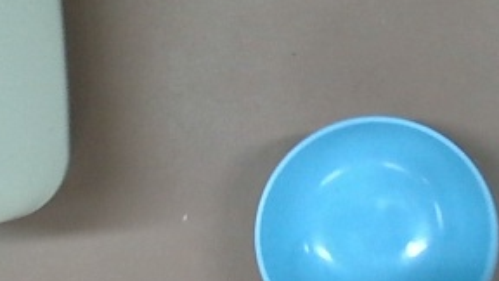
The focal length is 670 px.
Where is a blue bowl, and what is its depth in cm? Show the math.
Position in the image: (376, 224)
Edges: (255, 236), (498, 236)
Apparent span = 498 − 255 = 243 px
True span ≈ 13.9 cm
Depth = focal length × true span / apparent span = 670 × 13.9 / 243 = 38.3 cm
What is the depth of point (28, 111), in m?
0.345
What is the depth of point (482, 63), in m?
0.418
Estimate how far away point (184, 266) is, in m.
0.439
